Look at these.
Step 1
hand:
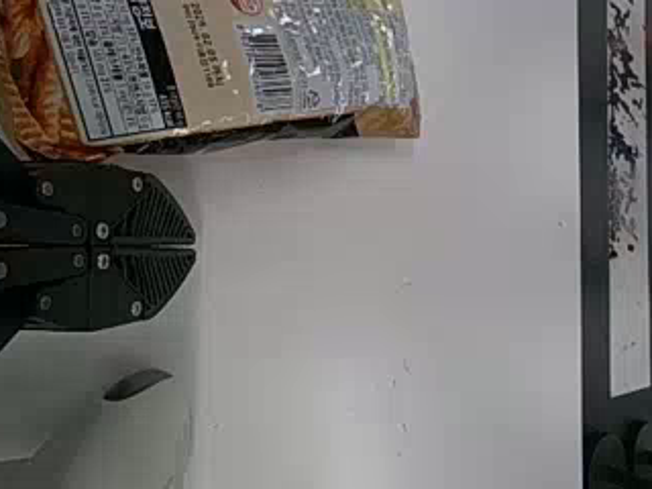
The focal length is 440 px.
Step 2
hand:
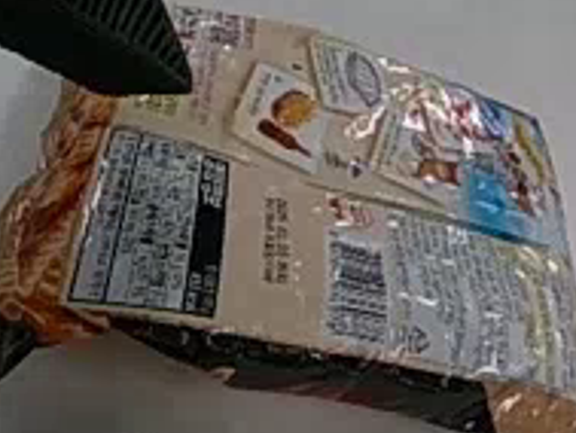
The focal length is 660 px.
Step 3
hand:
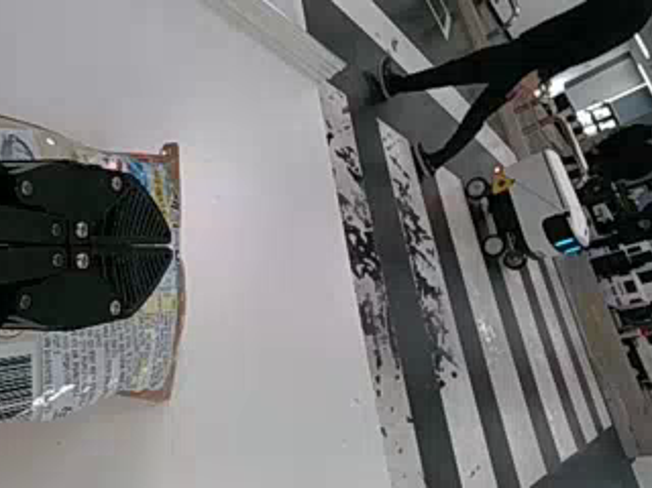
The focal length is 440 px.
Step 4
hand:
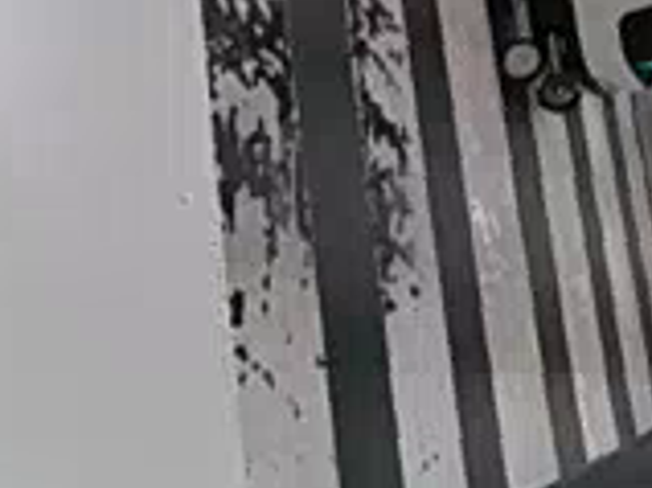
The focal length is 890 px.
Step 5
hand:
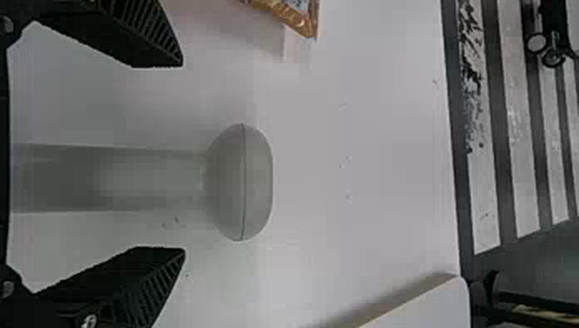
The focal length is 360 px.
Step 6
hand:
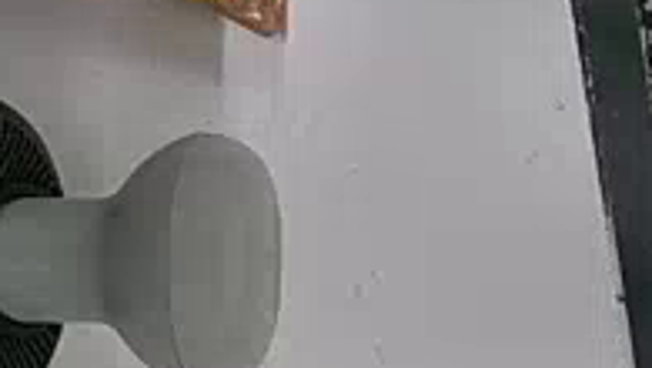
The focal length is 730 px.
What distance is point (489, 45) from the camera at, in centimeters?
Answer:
Around 44.4 centimeters
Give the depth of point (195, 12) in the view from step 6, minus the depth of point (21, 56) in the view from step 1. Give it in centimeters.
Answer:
15.2 centimeters
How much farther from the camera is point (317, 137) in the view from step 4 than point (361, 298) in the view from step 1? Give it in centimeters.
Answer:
195.8 centimeters
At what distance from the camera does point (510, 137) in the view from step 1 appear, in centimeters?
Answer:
Around 34.0 centimeters
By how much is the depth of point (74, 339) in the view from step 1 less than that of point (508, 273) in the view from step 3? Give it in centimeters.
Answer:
370.8 centimeters
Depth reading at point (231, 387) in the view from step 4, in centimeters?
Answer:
Around 49.1 centimeters
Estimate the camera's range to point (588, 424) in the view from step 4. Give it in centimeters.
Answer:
Around 384.1 centimeters
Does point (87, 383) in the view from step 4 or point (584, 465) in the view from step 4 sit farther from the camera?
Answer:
Point (584, 465) in the view from step 4
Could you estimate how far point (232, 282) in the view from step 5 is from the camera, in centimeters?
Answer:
Around 26.0 centimeters
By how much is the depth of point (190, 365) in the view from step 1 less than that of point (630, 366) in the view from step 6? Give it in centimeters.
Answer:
166.7 centimeters
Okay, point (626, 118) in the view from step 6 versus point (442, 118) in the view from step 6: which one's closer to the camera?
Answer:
Point (442, 118) in the view from step 6
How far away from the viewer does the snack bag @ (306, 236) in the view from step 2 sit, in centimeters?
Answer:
Around 21.0 centimeters
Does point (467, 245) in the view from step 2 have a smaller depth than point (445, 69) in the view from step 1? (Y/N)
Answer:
Y
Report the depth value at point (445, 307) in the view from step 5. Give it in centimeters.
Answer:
Around 40.5 centimeters
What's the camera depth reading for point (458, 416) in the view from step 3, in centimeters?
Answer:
Around 227.4 centimeters
